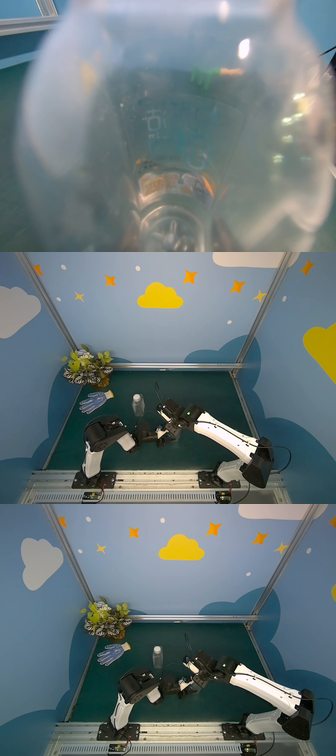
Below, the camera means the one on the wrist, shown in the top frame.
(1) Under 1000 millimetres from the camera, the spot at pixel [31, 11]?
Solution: yep
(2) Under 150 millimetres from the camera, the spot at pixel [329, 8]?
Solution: nope
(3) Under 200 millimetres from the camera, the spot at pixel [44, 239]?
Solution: yep
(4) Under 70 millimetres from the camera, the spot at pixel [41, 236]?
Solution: nope
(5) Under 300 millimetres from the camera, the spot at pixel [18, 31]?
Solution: nope
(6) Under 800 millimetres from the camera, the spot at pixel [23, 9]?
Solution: yep
